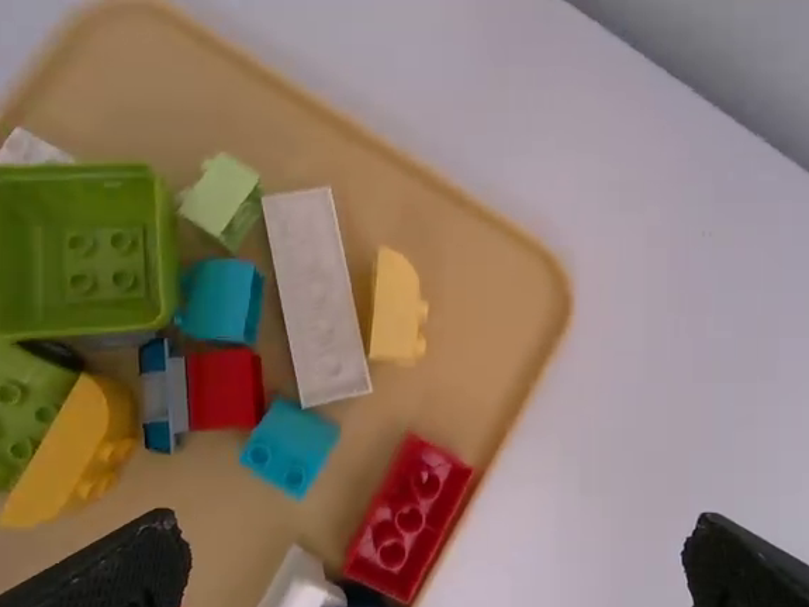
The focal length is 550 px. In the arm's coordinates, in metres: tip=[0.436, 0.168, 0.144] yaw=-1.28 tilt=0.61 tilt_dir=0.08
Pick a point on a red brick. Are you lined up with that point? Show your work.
Red brick: pixel (412, 520)
Where the gripper would land if lowered vertically: (380, 465)
Offset right in the picture: about 0.013 m
Offset up in the picture: about -0.022 m
Picture right, in the arm's axes = (cos(yaw), sin(yaw)) = (cos(-1.28), sin(-1.28)) = (0.287, -0.958)
Picture up, in the arm's axes = (-sin(yaw), cos(yaw)) = (0.958, 0.287)
Move = offset right * picture right + offset up * picture up = 0.013 * (0.287, -0.958) + (-0.022) * (0.958, 0.287) = (-0.017, -0.019) m
New position = tip + move = (0.436, 0.168) + (-0.017, -0.019) = (0.419, 0.149) m
Length of the move = sqrt((-0.017)^2 + (-0.019)^2) = 0.025 m
Lined up (within 0.02 m)? 0.025 >= 0.02, so no
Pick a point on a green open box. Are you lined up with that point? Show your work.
Green open box: pixel (104, 282)
Where the gripper would land if lowered vertically: (380, 465)
Offset right in the picture: about -0.117 m
Offset up in the picture: about 0.078 m
Picture right, in the arm's axes = (cos(yaw), sin(yaw)) = (cos(-1.28), sin(-1.28)) = (0.287, -0.958)
Picture up, in the arm's axes = (-sin(yaw), cos(yaw)) = (0.958, 0.287)
Move = offset right * picture right + offset up * picture up = -0.117 * (0.287, -0.958) + 0.078 * (0.958, 0.287) = (0.041, 0.134) m
New position = tip + move = (0.436, 0.168) + (0.041, 0.134) = (0.477, 0.302) m
Length of the move = sqrt(0.041^2 + 0.134^2) = 0.140 m
Lined up (within 0.02 m)? 0.140 >= 0.02, so no
